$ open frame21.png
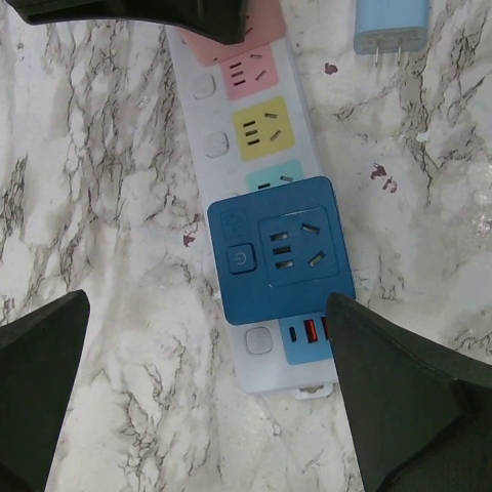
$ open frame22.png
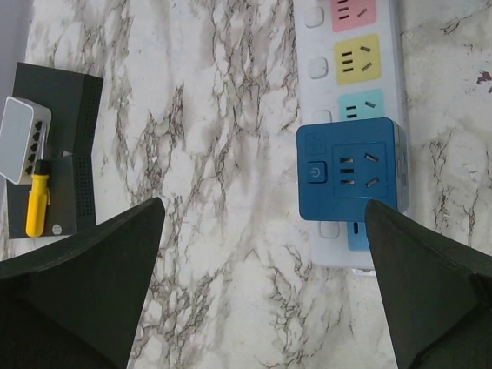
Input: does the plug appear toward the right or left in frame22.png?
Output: right
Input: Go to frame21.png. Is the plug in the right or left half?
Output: right
